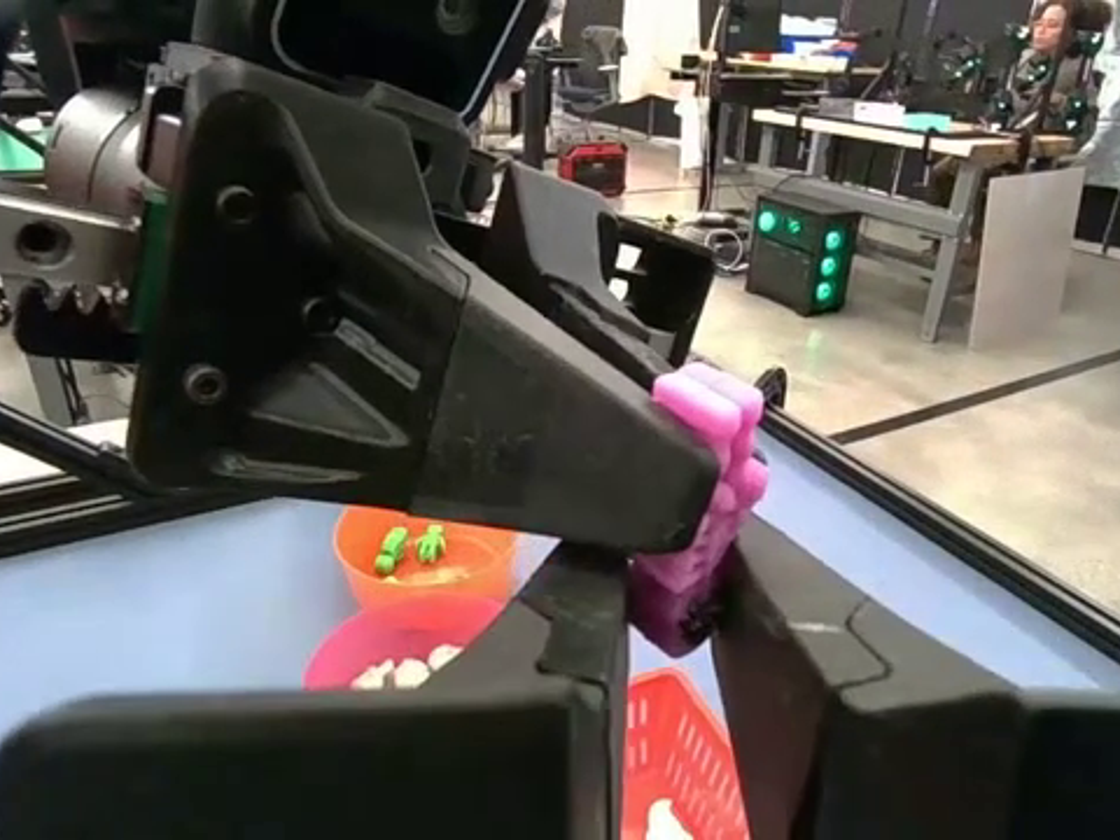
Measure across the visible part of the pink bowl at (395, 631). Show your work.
Actual span ~ 10.3 cm
Opposite edges: (310, 665), (492, 601)
Span in the image = sqrt((492 - 310)**2 + (665 - 601)**2) = 193 px
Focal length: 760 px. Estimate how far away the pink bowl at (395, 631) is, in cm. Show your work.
Distance from the camera = focal length * actual span / span in the image = 760 * 10.3 / 193 = 40.6 cm
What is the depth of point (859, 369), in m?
2.942
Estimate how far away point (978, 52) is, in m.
3.126
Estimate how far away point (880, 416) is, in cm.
257.4
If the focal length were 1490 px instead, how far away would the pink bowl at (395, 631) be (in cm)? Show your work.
Distance from the camera = focal length * actual span / span in the image = 1490 * 10.3 / 193 = 79.5 cm
